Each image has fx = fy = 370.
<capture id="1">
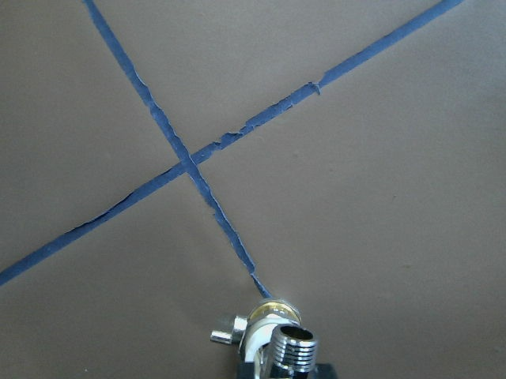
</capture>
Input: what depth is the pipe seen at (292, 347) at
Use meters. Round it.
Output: 0.14 m
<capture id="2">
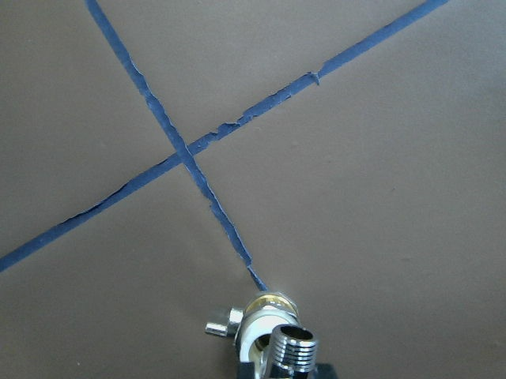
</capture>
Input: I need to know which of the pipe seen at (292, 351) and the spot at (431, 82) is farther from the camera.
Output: The spot at (431, 82)
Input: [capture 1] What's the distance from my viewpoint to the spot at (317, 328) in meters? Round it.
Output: 0.29 m
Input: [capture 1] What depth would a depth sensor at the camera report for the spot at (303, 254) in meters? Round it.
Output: 0.30 m
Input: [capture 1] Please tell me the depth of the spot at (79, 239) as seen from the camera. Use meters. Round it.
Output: 0.31 m
